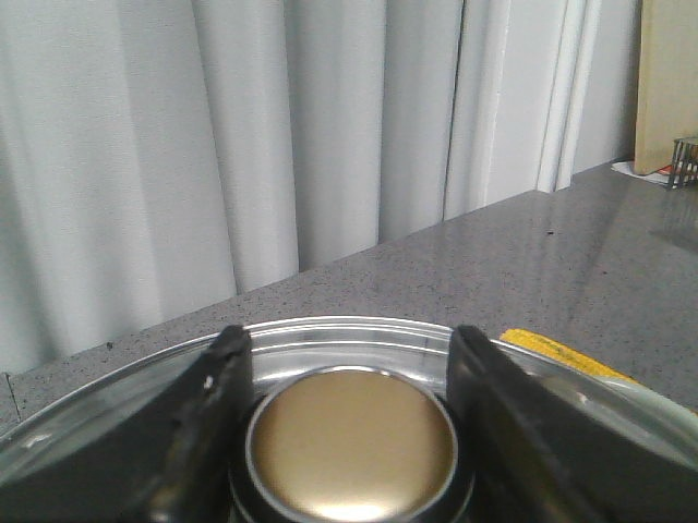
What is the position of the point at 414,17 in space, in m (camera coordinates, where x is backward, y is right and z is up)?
(-0.574, 0.069, 0.236)

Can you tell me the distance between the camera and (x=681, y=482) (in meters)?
0.06

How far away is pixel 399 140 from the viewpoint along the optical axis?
636 mm

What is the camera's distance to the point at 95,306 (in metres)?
0.45

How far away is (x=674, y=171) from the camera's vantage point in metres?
0.85

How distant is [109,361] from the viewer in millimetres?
426

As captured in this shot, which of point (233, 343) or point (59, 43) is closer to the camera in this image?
point (233, 343)

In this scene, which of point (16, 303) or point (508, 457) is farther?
point (16, 303)

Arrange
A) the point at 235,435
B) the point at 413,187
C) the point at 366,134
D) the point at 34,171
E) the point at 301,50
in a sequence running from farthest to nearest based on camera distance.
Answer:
the point at 413,187
the point at 366,134
the point at 301,50
the point at 34,171
the point at 235,435

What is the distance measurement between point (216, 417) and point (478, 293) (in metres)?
0.47

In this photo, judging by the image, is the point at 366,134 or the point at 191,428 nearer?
the point at 191,428

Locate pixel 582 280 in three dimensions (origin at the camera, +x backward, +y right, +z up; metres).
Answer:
(-0.553, 0.238, -0.042)

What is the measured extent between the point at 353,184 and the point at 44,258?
307 millimetres

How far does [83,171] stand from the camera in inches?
15.54

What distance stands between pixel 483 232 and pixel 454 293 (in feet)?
0.52

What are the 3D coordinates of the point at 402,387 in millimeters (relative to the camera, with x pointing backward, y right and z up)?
(-105, 10, -29)

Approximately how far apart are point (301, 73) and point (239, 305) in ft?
0.76

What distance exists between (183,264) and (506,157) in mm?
465

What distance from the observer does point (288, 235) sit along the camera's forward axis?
21.09 inches

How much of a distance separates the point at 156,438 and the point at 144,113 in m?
0.36

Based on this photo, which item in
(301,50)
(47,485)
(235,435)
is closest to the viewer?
(47,485)

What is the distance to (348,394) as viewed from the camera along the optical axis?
103mm

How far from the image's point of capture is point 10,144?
1.251ft
